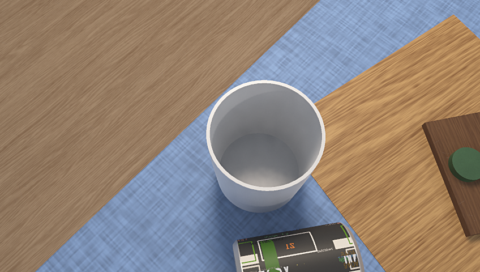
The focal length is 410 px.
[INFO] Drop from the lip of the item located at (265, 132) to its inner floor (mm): 111
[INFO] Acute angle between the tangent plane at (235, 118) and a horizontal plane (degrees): 88
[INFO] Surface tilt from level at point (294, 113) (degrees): 88
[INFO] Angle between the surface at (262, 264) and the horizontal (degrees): 13
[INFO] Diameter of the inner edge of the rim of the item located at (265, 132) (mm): 98
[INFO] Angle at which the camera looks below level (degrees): 68
